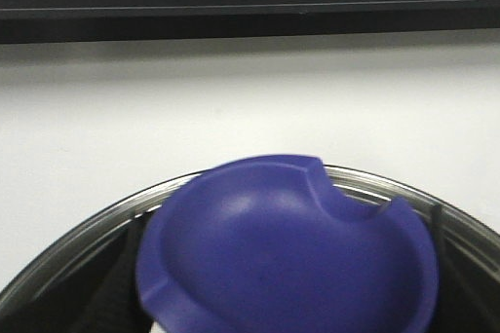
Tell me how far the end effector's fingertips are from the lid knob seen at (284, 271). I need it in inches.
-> 0.5 inches
